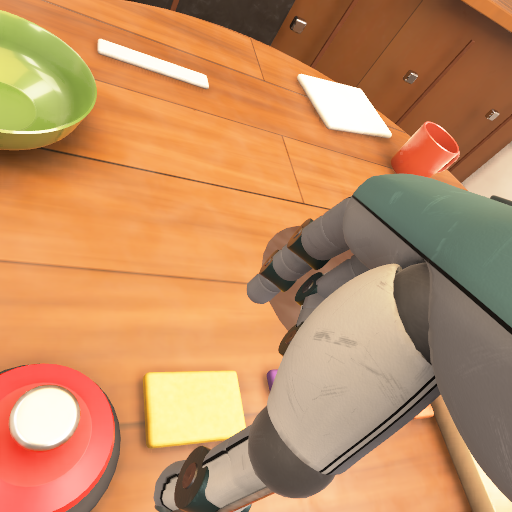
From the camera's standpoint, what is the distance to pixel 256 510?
34.0cm

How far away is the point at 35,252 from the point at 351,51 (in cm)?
137.9

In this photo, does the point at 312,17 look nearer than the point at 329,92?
No

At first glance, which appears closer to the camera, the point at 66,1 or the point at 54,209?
the point at 54,209

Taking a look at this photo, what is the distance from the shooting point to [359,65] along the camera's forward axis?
150.1 centimetres

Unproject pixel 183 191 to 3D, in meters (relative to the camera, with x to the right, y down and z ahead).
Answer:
(-0.085, -0.076, 0.501)

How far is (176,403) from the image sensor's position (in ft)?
1.133

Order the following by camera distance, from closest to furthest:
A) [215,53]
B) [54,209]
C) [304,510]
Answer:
1. [304,510]
2. [54,209]
3. [215,53]

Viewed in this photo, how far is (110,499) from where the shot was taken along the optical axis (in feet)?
0.978

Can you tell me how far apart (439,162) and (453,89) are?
3.768 ft

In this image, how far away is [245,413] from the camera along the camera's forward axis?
15.04 inches

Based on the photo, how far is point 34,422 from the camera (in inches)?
9.08

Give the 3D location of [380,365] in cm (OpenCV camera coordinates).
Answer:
(2.4, 2.1, 8.1)

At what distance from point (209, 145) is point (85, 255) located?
0.822 feet

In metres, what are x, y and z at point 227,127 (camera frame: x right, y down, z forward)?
(-0.041, -0.185, 0.616)

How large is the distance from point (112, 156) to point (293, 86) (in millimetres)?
436

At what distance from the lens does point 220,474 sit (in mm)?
112

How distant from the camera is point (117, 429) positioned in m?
0.316

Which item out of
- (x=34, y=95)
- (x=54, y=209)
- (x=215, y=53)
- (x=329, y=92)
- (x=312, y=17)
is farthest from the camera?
(x=312, y=17)

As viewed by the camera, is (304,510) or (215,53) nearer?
(304,510)

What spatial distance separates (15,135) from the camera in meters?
0.367

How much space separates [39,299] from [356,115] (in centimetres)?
66.8

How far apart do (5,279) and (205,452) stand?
0.298 m
